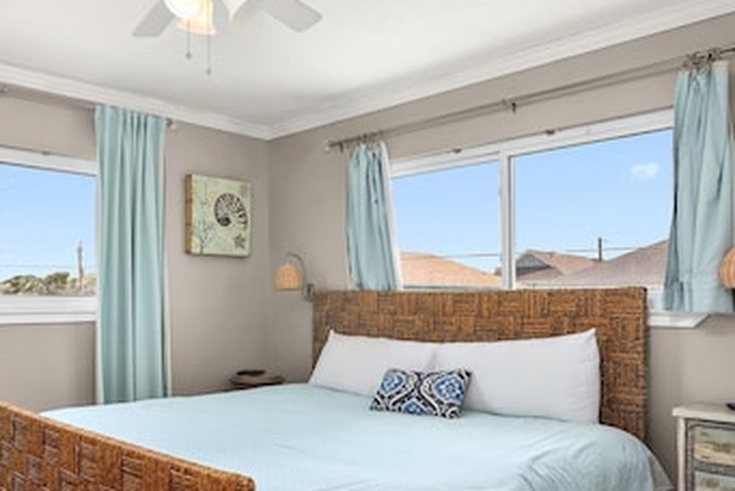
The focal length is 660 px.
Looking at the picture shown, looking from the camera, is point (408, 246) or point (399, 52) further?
point (408, 246)

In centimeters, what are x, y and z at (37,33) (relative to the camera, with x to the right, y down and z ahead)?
(-154, -99, 296)

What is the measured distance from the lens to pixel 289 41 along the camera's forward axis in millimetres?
3312

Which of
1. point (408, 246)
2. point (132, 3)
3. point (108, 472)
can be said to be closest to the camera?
point (108, 472)

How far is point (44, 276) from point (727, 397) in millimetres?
3377

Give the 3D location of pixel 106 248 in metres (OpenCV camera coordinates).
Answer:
(-1.50, 0.01, 3.63)

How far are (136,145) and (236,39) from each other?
3.44 feet

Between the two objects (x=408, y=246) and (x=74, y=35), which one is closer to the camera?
(x=74, y=35)

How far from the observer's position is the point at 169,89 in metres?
3.88

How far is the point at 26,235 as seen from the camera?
3.49m

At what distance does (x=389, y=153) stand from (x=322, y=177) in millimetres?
545

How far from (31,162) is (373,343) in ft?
7.12

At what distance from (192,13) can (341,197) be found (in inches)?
91.6

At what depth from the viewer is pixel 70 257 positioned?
3.64m

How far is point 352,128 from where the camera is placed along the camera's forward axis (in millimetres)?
4414

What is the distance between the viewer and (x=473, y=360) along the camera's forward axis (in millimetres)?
3309

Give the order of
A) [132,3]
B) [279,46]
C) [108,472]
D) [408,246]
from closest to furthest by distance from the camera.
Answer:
[108,472], [132,3], [279,46], [408,246]

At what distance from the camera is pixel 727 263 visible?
2.79 meters

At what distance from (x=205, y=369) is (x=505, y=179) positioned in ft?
7.20

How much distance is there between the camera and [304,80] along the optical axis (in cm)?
390

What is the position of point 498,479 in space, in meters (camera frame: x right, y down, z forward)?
(0.40, 0.74, 2.13)

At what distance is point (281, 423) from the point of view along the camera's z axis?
277cm

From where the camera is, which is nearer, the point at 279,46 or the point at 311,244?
the point at 279,46
